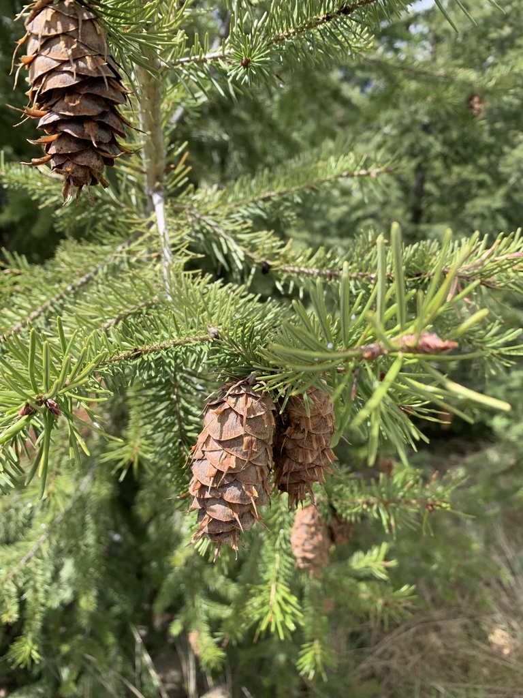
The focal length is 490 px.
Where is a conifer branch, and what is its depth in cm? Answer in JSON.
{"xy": [155, 154], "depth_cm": 27.8}
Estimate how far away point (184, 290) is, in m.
0.20
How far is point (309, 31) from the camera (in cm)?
21.5
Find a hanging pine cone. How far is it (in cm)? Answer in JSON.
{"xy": [232, 463], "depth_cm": 17.0}
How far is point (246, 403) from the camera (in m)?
0.17
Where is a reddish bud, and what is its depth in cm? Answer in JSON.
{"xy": [425, 343], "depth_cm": 12.7}
